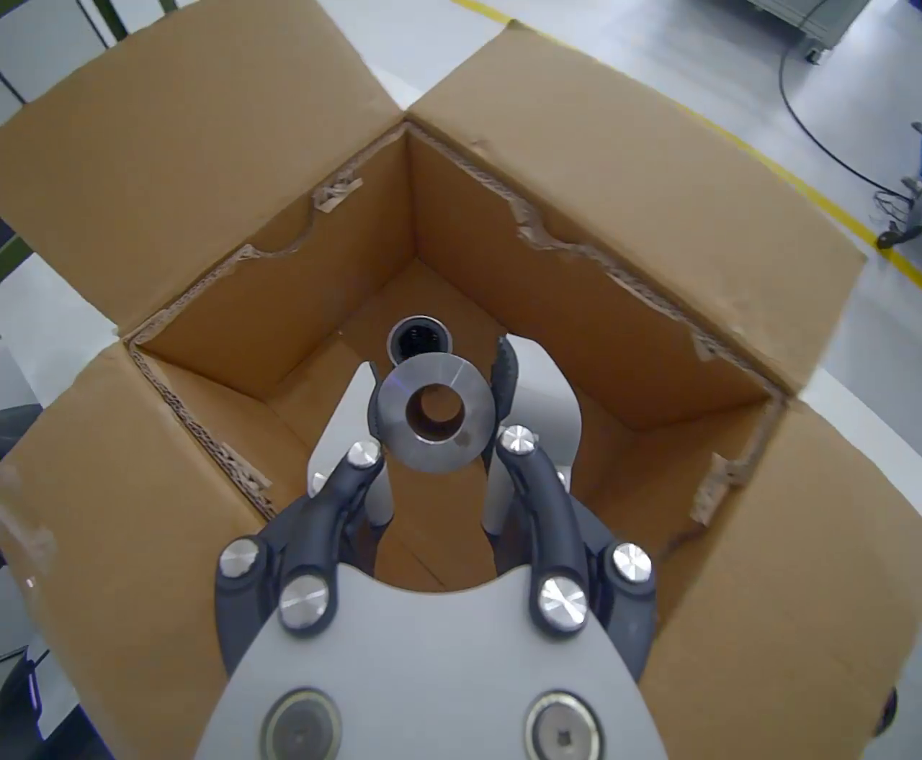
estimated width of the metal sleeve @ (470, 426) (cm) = 3.6
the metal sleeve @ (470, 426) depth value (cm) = 9.9
